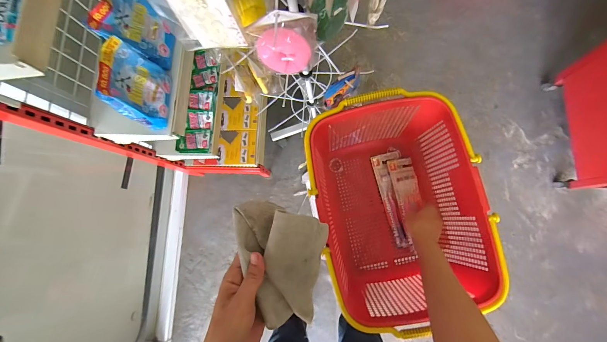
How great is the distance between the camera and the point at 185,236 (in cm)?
137.7

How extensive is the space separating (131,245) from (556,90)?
2.075 m

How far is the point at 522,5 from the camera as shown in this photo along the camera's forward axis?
145.9cm

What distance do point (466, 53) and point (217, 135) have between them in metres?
1.308

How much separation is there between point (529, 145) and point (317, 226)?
1.487 meters

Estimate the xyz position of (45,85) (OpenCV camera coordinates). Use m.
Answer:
(-0.594, -0.197, 0.644)

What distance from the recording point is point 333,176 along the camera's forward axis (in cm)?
72.1

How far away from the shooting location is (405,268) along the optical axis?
673 mm

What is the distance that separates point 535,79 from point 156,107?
1.686 metres

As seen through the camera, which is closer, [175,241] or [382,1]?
[382,1]

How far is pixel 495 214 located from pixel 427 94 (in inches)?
9.66

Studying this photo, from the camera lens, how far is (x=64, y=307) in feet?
2.958

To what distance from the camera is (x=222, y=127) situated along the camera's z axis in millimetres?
1186

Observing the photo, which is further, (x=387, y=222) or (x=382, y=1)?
(x=387, y=222)

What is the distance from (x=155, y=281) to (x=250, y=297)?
4.086 feet

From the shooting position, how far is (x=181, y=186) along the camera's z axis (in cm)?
138.1

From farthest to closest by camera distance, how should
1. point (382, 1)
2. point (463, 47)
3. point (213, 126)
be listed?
1. point (463, 47)
2. point (213, 126)
3. point (382, 1)

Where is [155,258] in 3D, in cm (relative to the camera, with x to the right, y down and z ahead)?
(-69.6, 41.1, 132.0)

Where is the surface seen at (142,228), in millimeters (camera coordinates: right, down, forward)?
(-725, 257, 1261)

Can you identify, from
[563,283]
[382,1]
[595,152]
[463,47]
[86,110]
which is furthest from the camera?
[463,47]

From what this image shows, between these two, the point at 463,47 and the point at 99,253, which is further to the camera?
the point at 463,47

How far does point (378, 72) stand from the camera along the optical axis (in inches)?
57.59

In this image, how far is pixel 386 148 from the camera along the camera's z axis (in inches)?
28.61
